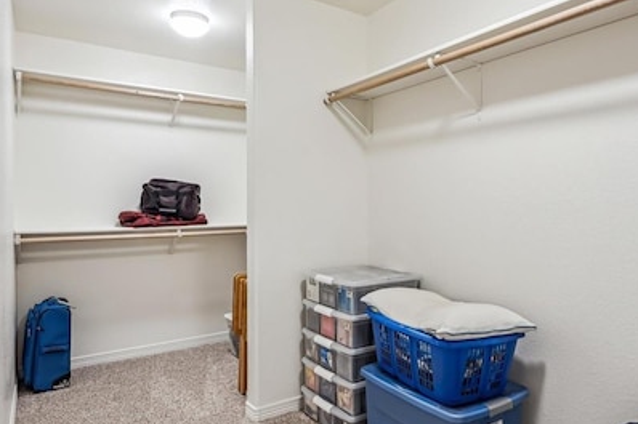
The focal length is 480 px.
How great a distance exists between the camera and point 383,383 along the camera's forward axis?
2.11 metres

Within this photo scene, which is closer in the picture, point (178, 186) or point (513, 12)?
point (513, 12)

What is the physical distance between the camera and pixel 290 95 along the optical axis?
280 cm

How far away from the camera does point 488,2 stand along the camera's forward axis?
2.22 meters

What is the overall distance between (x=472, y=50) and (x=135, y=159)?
9.31 feet

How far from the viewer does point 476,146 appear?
7.51 feet

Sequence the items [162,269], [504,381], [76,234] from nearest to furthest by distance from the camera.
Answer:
[504,381]
[76,234]
[162,269]

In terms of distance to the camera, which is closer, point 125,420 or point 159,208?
point 125,420

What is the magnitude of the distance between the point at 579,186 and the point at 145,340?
11.1 feet

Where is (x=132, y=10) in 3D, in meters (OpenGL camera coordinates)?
(-1.18, 1.29, -3.07)

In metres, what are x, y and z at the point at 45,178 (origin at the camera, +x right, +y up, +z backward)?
(-1.94, 0.25, -3.55)

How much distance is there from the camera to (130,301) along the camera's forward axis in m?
3.87

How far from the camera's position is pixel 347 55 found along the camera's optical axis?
301 cm

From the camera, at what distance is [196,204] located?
3870mm

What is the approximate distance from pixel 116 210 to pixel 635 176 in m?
3.44

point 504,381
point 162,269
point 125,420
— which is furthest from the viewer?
point 162,269

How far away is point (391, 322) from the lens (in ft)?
6.86

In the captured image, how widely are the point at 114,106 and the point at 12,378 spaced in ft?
6.42

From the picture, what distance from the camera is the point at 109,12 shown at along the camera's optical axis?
311 cm

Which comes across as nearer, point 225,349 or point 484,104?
point 484,104

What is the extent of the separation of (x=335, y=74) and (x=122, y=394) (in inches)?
95.1

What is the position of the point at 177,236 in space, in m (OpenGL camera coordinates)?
(-1.07, -0.17, -3.74)

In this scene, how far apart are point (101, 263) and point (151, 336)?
71 cm
